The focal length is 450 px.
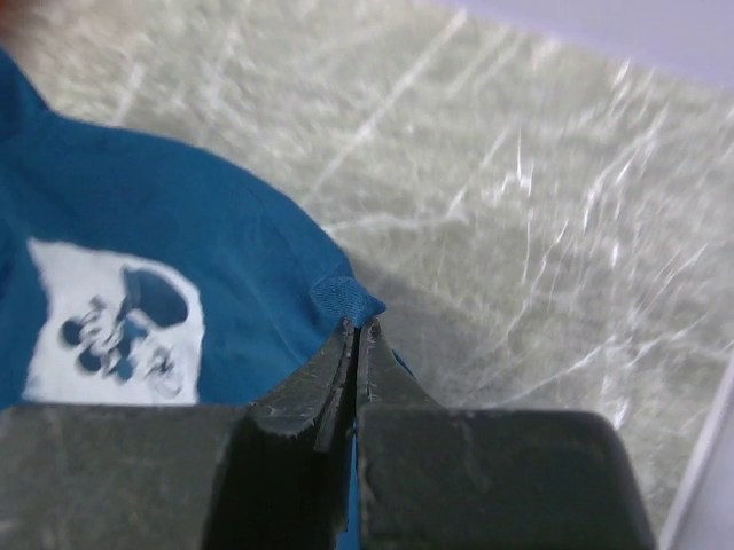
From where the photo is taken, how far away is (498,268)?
399 millimetres

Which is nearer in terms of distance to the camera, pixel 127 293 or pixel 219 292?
pixel 219 292

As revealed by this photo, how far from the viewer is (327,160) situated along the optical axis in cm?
44.3

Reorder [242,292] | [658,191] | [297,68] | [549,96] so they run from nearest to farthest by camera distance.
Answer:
[242,292]
[658,191]
[549,96]
[297,68]

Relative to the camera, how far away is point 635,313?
1.230 ft

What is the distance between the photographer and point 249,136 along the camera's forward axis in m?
0.46

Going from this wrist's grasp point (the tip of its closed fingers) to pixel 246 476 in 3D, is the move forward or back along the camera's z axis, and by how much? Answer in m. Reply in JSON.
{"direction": "back", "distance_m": 0.113}

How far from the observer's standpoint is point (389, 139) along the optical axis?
0.44 meters

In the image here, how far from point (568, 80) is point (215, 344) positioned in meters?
0.40

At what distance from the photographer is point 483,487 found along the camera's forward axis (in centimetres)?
3.0

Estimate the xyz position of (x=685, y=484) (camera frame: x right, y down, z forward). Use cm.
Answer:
(24.2, 16.5, 34.9)

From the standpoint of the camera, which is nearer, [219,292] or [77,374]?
[219,292]

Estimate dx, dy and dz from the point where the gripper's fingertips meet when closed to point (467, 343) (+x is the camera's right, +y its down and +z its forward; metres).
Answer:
(0.085, 0.043, 0.243)

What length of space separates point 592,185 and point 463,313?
162mm

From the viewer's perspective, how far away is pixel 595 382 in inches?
14.61

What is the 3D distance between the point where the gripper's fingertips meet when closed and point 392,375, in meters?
0.06

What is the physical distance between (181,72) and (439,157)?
0.30 meters

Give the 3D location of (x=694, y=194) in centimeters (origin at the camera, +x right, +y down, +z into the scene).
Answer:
(27.4, -6.8, 38.3)

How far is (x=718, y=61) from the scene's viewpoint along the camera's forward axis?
37.7 centimetres

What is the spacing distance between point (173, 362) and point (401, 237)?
0.23 meters

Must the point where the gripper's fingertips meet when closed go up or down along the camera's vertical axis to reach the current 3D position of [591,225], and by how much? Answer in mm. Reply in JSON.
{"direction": "up", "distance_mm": 60}

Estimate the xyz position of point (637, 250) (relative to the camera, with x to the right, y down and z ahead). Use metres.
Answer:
(0.224, -0.019, 0.383)

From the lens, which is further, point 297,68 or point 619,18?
point 297,68

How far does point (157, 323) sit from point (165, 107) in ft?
0.80

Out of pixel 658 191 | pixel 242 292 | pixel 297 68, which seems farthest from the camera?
pixel 297 68

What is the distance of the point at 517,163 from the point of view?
41.2 centimetres

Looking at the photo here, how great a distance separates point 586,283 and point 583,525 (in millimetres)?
394
